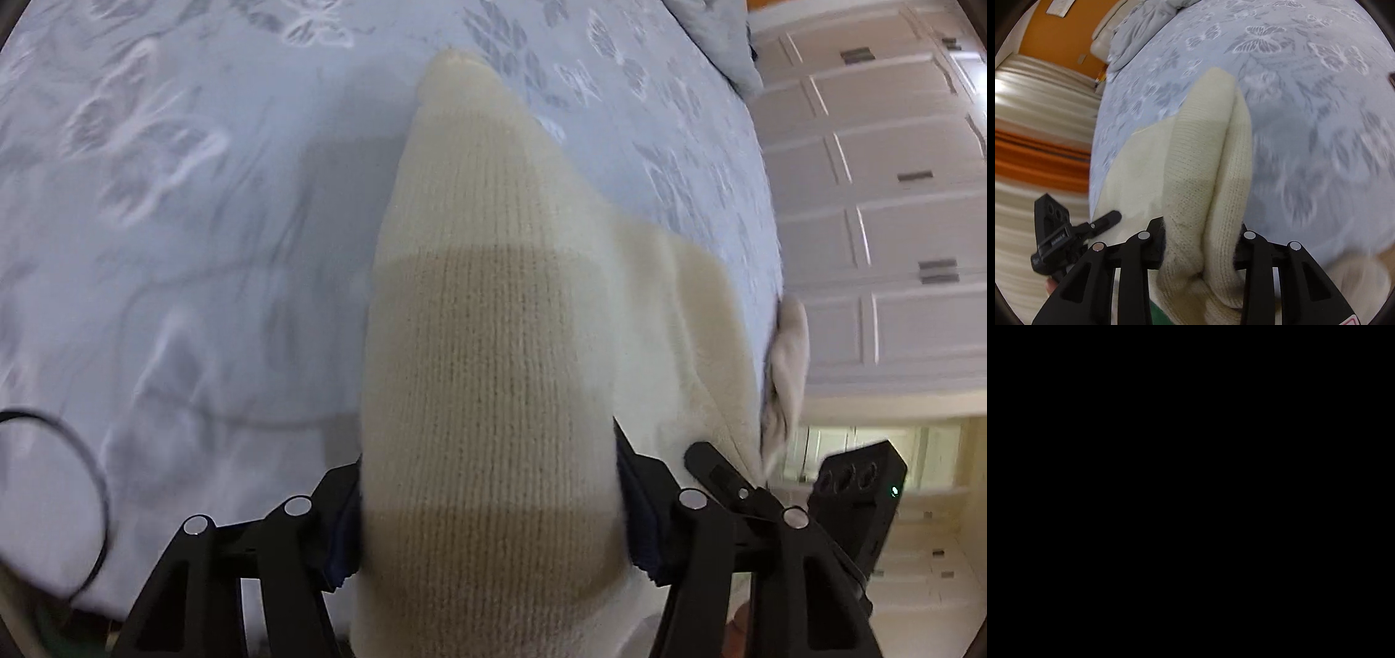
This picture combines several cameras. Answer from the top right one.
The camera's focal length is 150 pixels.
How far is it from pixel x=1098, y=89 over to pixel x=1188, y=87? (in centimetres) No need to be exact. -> The distance is about 191 cm.
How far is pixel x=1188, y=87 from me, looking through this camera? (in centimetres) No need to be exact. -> Close to 34 cm.
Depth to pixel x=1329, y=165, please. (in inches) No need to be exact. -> The depth is 6 in.
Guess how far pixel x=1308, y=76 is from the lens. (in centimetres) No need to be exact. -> Somewhere near 17 cm.
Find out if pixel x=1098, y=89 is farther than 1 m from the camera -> yes
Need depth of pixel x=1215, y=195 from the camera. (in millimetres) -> Estimated at 87 mm.
